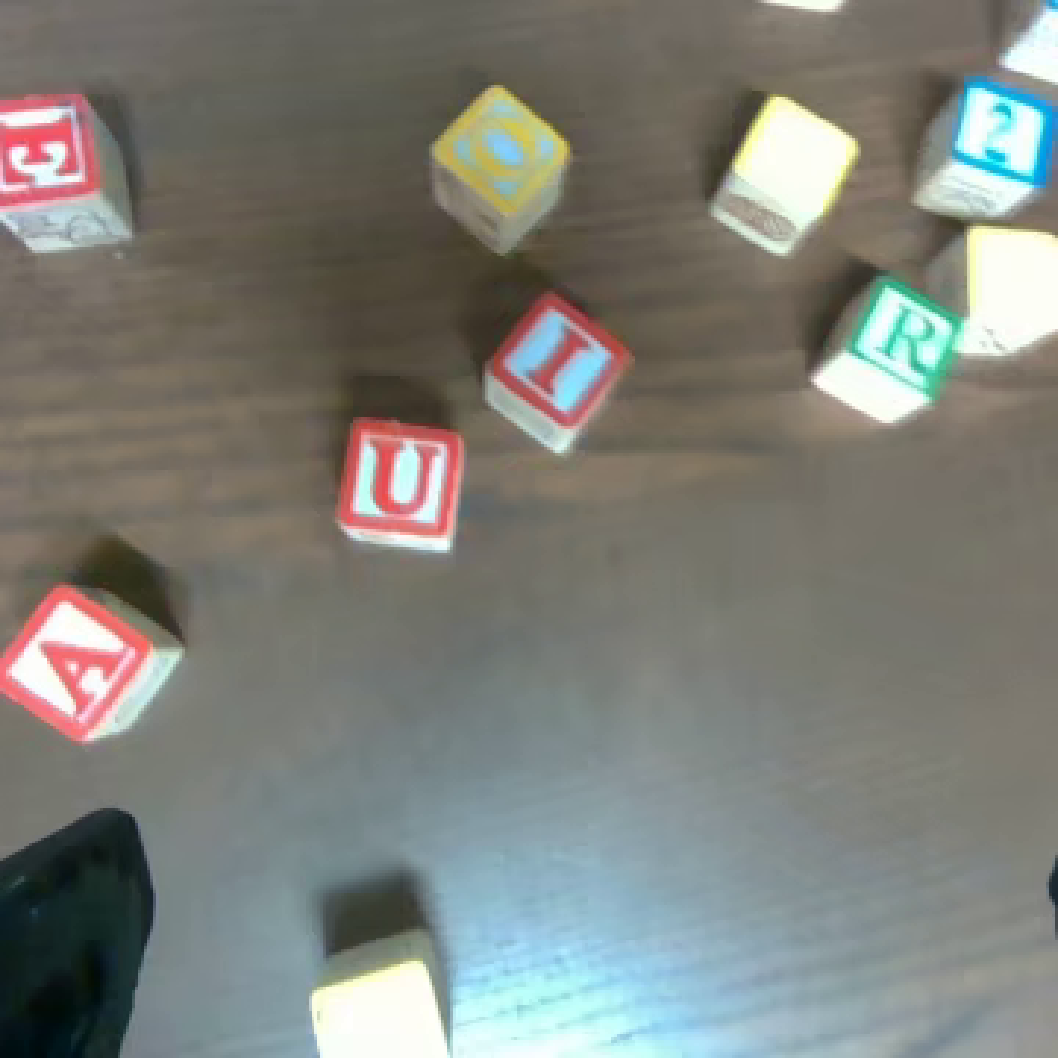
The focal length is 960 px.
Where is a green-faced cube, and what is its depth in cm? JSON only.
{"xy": [886, 365], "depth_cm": 27.9}
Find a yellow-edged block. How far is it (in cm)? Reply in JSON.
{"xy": [374, 997], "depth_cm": 24.0}
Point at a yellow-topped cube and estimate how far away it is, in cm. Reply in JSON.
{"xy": [794, 163], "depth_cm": 28.3}
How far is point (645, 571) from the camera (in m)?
0.294
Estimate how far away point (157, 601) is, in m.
0.272
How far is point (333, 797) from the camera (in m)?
0.273
